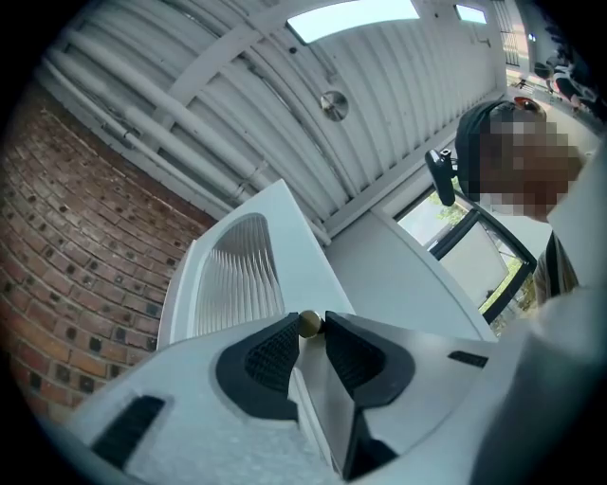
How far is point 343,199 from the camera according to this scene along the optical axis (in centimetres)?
162.8

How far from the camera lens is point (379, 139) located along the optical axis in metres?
1.227

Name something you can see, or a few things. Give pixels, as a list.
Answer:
- skylight [351, 18]
- ribbed ceiling [238, 86]

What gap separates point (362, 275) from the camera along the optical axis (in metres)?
1.292

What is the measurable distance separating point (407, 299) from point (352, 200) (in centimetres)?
118.9

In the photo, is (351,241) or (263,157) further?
(351,241)

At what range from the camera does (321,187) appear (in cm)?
144.7

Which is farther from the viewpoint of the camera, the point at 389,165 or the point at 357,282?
the point at 389,165

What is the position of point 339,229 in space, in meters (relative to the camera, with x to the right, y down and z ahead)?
(0.368, -0.151, 1.621)

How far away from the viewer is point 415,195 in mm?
1487

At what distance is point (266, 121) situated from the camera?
90.0 cm

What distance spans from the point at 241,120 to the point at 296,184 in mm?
728

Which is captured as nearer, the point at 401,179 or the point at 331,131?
the point at 331,131

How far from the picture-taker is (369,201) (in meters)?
1.478

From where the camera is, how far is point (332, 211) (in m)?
1.699

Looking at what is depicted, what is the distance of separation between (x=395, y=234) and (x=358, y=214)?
466mm

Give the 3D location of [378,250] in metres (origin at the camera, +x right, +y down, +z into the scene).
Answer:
(0.695, 0.075, 1.304)

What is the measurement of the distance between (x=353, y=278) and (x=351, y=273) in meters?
0.061
